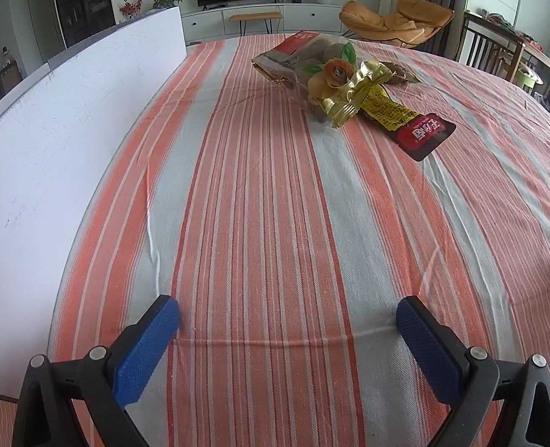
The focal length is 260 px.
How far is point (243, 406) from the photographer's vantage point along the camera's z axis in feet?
0.29

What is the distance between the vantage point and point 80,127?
0.14 metres

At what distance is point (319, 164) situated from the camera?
0.560 ft

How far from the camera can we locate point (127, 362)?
0.06 metres

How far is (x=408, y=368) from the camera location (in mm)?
92

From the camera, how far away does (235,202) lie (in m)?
0.15

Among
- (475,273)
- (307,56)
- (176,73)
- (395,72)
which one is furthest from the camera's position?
(176,73)

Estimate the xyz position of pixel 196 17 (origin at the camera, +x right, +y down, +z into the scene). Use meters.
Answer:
(-0.815, -2.052, 1.862)

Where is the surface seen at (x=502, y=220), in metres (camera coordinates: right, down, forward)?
(0.170, -0.003, 0.137)

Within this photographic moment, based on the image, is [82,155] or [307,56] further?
[307,56]

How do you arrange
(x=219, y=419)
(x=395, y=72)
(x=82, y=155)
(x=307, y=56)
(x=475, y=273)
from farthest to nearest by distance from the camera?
(x=395, y=72), (x=307, y=56), (x=82, y=155), (x=475, y=273), (x=219, y=419)

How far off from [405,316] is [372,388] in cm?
3.5

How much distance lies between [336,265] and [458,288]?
7.3cm

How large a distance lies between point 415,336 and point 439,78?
0.41 m

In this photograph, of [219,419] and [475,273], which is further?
[475,273]

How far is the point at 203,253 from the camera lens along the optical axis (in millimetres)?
134

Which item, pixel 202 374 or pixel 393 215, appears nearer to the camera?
pixel 202 374

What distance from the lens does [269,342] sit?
0.11 m

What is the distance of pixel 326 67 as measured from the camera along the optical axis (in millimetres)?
162

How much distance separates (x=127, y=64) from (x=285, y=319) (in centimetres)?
27.2

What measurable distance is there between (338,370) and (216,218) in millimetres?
105

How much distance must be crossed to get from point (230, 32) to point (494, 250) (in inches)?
108.44

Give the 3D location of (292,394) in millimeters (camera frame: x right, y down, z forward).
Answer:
(7, 73, 91)
